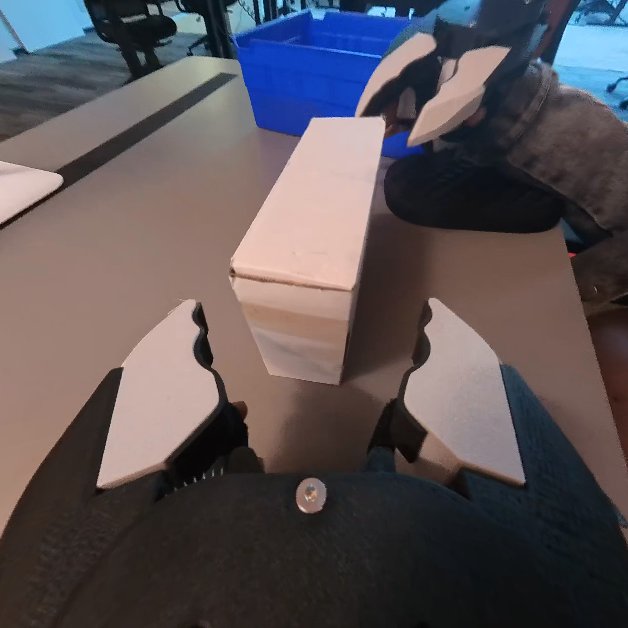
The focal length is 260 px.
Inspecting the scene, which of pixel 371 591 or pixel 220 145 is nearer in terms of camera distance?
pixel 371 591

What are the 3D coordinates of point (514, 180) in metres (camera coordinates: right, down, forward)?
(0.227, -0.151, 0.299)

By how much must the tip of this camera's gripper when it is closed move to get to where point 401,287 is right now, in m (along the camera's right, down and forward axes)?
(0.079, -0.015, 0.093)

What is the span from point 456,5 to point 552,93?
12.3cm

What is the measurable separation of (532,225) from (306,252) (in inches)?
11.21

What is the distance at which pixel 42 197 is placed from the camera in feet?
1.017

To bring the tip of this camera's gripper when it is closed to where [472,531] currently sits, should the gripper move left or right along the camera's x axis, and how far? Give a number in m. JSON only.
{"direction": "right", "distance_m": 0.028}

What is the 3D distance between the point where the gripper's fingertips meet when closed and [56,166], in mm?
448

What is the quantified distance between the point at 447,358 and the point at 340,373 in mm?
87

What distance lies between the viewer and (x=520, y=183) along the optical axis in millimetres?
295

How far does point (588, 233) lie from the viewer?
28.9 centimetres

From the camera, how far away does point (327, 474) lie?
15.6 cm

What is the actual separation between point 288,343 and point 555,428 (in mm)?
110

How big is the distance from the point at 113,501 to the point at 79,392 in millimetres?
181

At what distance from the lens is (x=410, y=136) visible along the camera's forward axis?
0.584ft

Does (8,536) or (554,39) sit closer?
(8,536)

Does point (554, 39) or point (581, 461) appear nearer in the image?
point (581, 461)

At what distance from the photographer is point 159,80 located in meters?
0.547

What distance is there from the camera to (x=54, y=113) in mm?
2224

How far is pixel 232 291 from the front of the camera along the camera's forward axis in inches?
9.19

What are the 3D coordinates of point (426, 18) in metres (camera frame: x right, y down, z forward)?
(0.090, -0.238, 0.213)

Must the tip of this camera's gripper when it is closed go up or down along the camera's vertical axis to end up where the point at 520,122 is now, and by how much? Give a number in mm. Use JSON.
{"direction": "up", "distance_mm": 172}

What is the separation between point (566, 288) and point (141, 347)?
1.048 ft

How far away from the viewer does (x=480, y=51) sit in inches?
7.26

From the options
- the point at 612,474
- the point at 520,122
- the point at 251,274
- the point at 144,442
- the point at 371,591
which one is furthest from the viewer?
the point at 520,122

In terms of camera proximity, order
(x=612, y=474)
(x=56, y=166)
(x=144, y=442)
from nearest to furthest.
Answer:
(x=144, y=442) < (x=612, y=474) < (x=56, y=166)

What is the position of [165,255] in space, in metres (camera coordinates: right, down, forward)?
(-0.147, -0.058, 0.260)
